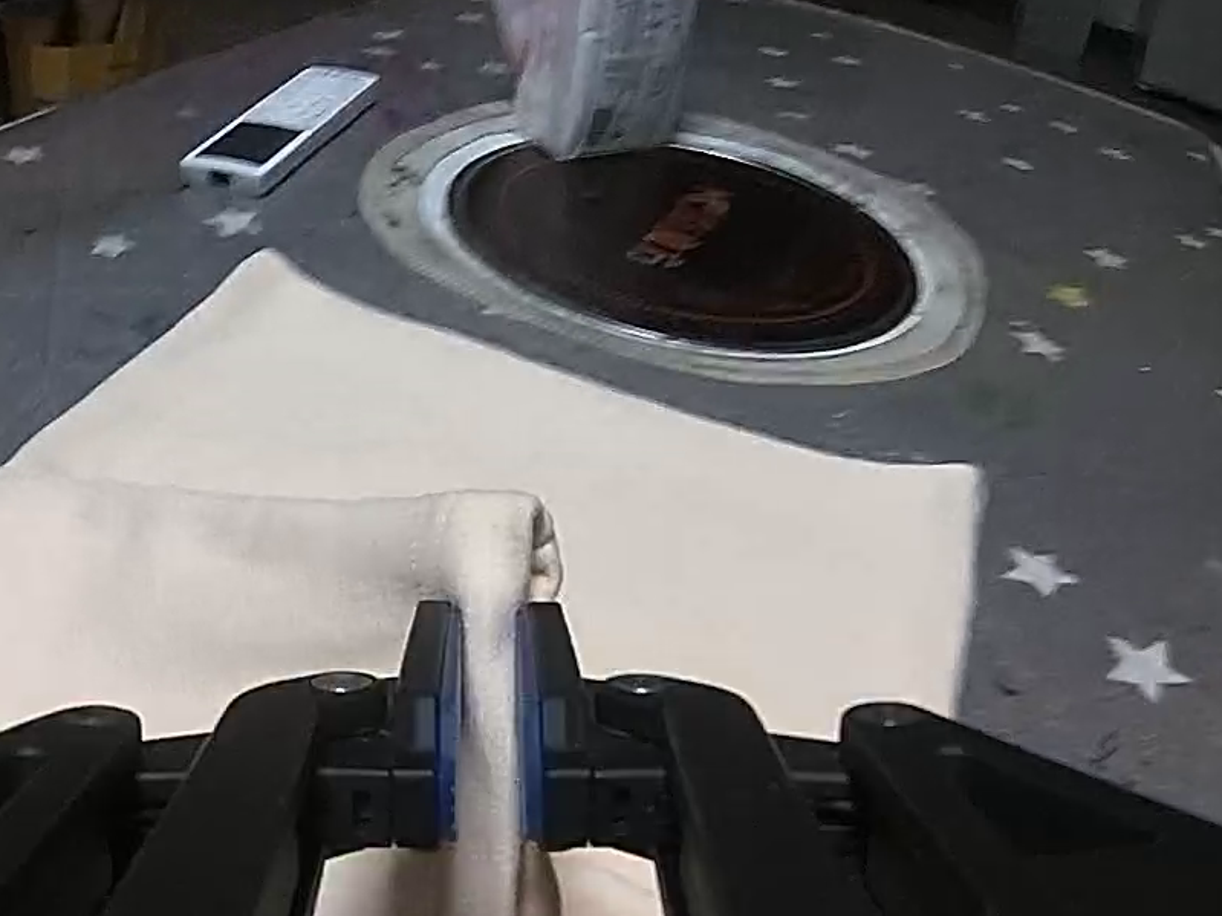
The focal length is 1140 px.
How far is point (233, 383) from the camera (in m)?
0.376
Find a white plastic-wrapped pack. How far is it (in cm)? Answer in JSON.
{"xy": [598, 5], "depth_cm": 56.7}
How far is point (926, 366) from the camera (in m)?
0.458
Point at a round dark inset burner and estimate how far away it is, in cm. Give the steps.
Pixel: (699, 246)
Endpoints: (453, 185), (916, 301)
Apparent size = sqrt((916 - 453)**2 + (301 - 185)**2) = 477 px
True size ~ 23.6 cm
Distance = focal length * true size / apparent size = 1140 * 23.6 / 477 = 56.4 cm
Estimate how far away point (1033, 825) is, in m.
0.072
